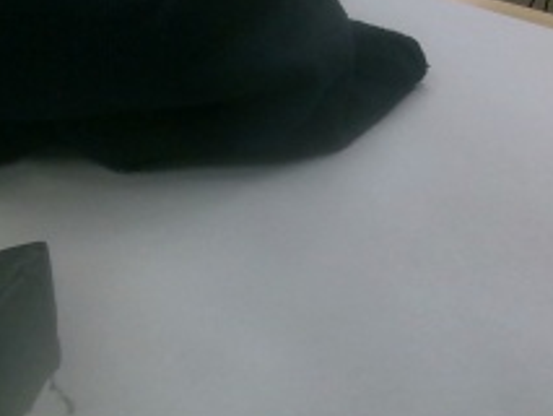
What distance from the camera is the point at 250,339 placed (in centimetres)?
17.0

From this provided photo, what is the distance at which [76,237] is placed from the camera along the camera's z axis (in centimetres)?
20.2

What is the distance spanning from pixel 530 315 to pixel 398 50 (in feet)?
0.536

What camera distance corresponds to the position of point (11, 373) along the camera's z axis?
0.079 meters

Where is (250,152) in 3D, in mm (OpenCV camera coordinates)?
(-11, -24, 246)

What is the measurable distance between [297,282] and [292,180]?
5.9 cm

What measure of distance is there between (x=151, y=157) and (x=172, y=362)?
99mm

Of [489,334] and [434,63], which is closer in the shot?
[489,334]

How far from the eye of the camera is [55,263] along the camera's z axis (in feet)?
0.629

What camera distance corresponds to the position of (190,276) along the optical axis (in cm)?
19.0

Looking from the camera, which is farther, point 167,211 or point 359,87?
point 359,87

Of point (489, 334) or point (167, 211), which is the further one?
point (167, 211)

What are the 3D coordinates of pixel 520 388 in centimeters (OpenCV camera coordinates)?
(7.0, 5.2, 16.0)

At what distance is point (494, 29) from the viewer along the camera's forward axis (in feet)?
1.266

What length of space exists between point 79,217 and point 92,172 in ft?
0.094

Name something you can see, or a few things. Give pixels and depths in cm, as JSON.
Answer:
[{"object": "cloth", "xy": [86, 29], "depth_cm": 20.0}]

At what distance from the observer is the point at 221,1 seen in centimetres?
20.8

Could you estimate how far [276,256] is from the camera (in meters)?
0.200
